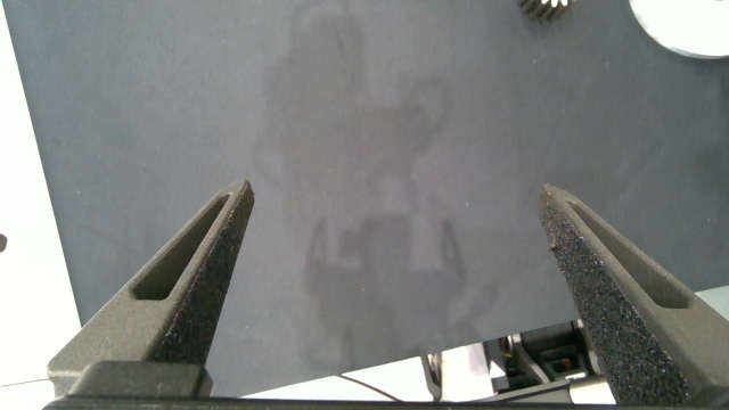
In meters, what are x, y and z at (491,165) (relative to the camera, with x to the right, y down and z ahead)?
(0.108, -0.033, 0.315)

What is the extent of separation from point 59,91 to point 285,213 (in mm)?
226

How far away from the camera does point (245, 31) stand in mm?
318

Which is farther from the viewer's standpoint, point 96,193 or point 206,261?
point 96,193

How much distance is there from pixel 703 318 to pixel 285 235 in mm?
279

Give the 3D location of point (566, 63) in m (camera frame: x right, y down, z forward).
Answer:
(0.173, -0.121, 0.313)

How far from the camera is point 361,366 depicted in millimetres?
316

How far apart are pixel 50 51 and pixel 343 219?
296 mm

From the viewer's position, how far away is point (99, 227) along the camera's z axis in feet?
1.049

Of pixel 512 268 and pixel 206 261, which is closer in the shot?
pixel 206 261

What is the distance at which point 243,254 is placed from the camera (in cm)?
31.8

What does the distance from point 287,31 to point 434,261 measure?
9.25 inches

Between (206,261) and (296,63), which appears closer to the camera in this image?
(206,261)

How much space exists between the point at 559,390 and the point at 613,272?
0.338 meters

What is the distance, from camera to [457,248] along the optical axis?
31.5cm

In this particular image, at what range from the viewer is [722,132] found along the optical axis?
0.310 metres

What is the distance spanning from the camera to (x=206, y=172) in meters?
0.319

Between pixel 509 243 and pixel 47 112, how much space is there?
418 mm

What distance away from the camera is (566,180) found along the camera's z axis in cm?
31.3

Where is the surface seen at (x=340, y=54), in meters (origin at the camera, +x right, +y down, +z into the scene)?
(-0.021, -0.129, 0.317)

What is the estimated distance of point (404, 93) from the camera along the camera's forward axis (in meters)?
0.316
